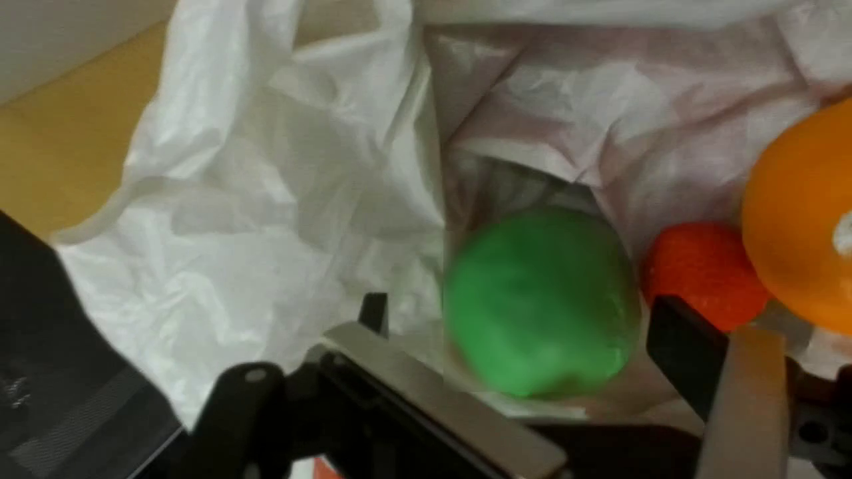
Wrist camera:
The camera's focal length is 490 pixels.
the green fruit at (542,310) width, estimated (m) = 0.069
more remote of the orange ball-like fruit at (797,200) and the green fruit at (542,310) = green fruit
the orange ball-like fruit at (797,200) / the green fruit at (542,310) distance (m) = 0.077
